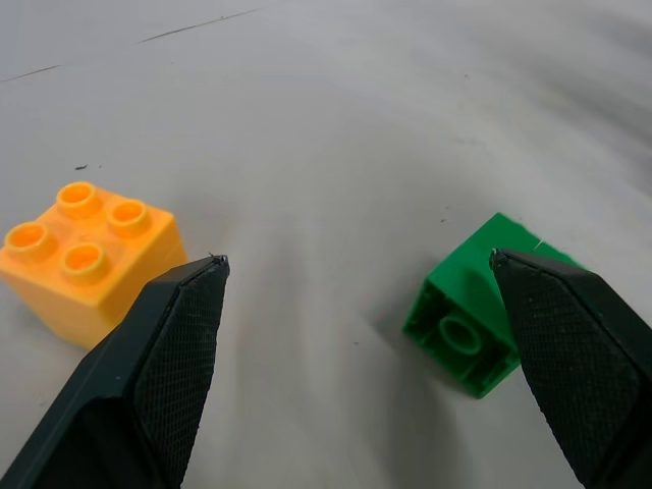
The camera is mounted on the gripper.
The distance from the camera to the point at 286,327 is 127 mm.
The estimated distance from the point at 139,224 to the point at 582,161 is 198 mm.
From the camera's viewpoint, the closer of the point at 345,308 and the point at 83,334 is the point at 83,334.
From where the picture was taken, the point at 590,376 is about 64 mm away.
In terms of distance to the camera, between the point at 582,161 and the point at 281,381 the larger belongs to the point at 582,161.
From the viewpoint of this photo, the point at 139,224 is 100 mm away.
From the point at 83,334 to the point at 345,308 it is 77 mm.
